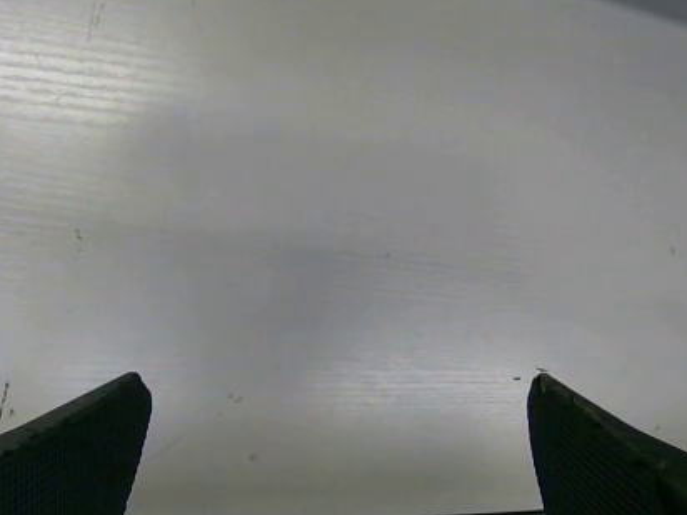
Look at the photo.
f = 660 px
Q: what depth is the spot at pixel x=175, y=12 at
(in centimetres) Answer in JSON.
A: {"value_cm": 32.6}
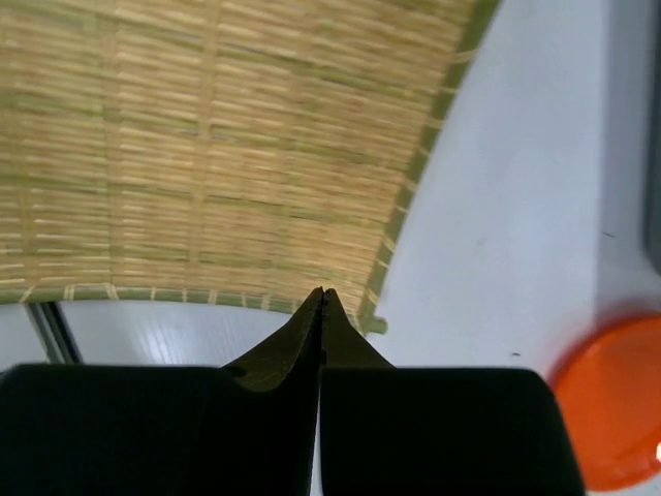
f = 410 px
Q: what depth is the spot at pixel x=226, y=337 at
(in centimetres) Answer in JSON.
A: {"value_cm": 23.7}
